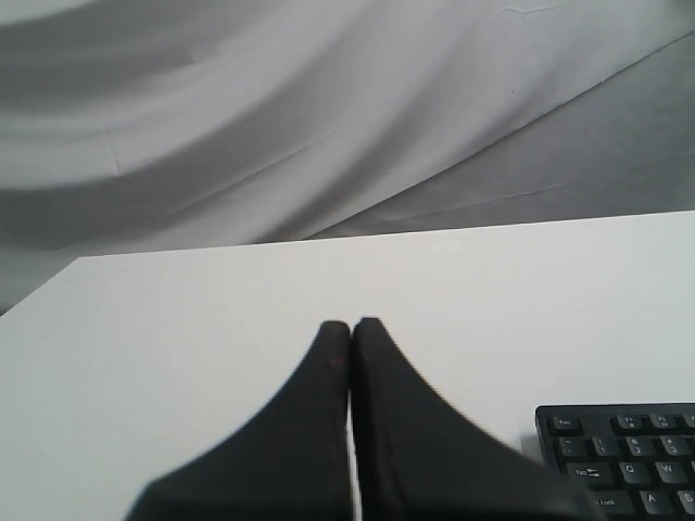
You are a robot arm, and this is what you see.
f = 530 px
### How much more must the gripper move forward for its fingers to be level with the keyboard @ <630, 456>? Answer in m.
In the gripper's forward direction, the gap from the tips to the keyboard @ <630, 456> measures 0.135 metres.

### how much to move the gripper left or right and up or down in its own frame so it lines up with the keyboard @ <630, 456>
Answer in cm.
The in-plane displacement from the gripper axis to the keyboard @ <630, 456> amounts to 15.5 centimetres to the right and 14.6 centimetres down.

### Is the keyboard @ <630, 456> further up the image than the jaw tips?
No.

